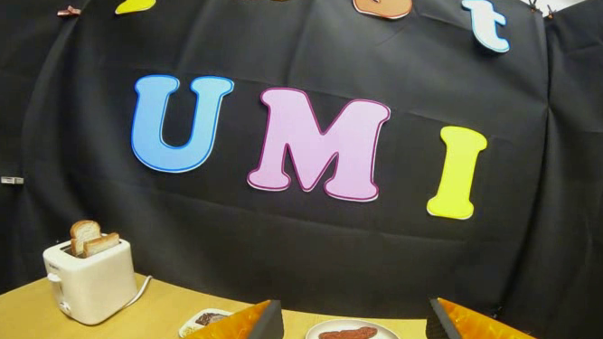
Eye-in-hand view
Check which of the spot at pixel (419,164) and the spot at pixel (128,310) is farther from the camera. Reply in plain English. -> As for the spot at pixel (419,164) and the spot at pixel (128,310), the farther away is the spot at pixel (419,164).
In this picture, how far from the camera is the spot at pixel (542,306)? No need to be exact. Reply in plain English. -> The camera's distance to the spot at pixel (542,306) comes out to 23 inches.
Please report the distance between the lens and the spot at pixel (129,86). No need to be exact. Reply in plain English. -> The distance between the lens and the spot at pixel (129,86) is 32 inches.
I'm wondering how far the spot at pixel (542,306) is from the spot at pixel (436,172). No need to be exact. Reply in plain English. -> Measured in 3D, the distance from the spot at pixel (436,172) to the spot at pixel (542,306) is 24 inches.
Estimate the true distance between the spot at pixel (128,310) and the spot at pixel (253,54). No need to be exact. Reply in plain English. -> The spot at pixel (128,310) and the spot at pixel (253,54) sit about 32 inches from each other.
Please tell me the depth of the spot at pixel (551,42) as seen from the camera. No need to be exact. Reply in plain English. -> Measured from the camera, the spot at pixel (551,42) is 29 inches away.
